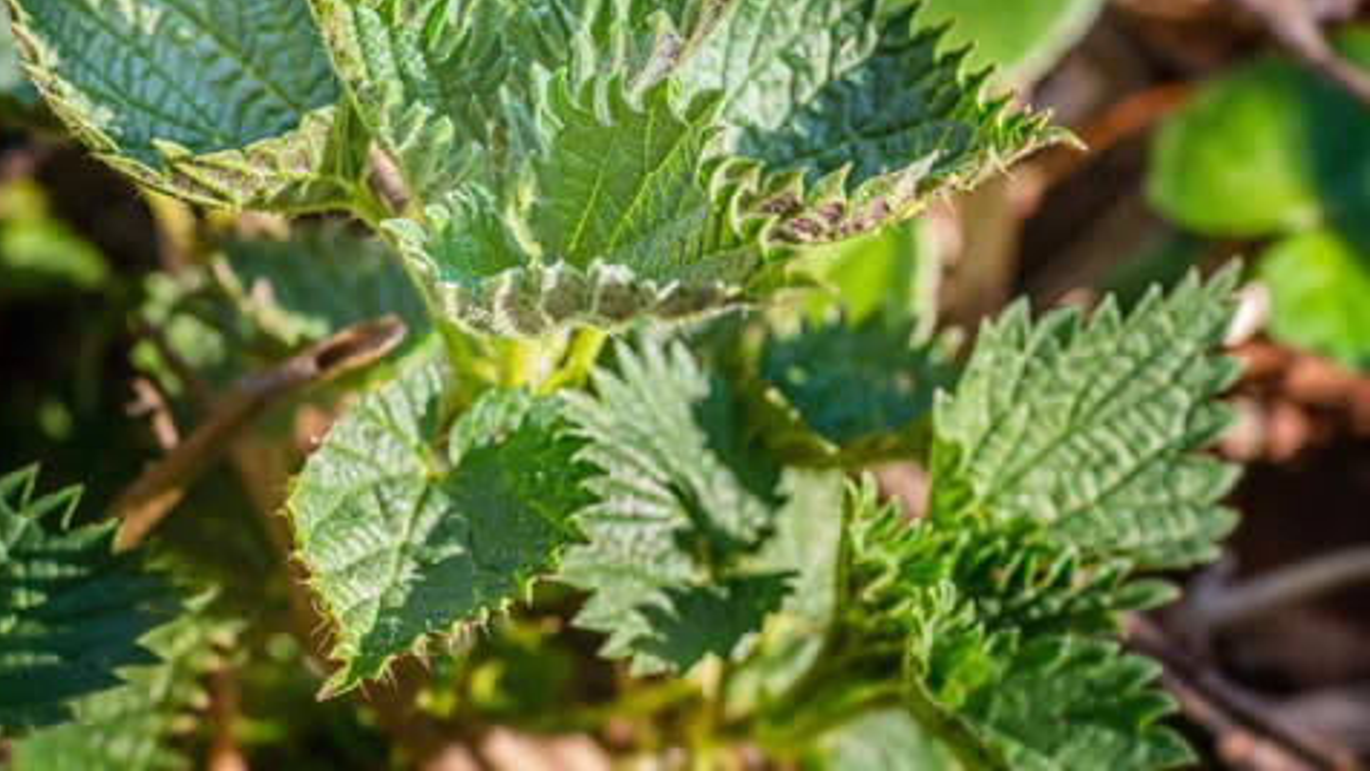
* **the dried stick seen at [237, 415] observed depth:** 9.0 inches
